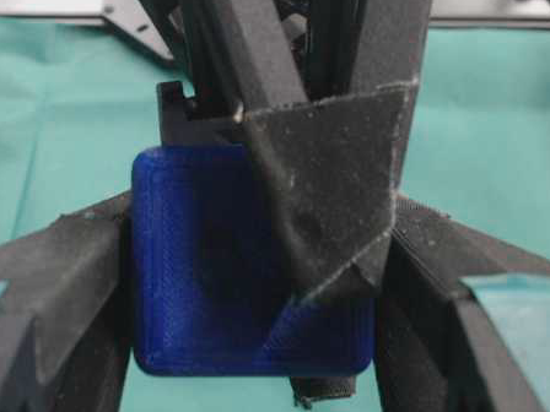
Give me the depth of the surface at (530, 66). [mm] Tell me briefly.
About 656 millimeters from the camera.
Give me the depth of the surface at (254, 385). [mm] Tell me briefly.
About 473 millimeters from the camera.
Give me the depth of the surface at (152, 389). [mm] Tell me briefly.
About 467 millimeters from the camera.
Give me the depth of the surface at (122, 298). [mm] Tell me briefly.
About 151 millimeters from the camera.
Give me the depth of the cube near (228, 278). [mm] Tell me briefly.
About 125 millimeters from the camera.
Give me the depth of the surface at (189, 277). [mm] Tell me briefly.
About 125 millimeters from the camera.
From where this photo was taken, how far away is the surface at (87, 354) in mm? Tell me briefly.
I'd say 132 millimeters.
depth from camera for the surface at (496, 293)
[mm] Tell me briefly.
102 millimeters or so.
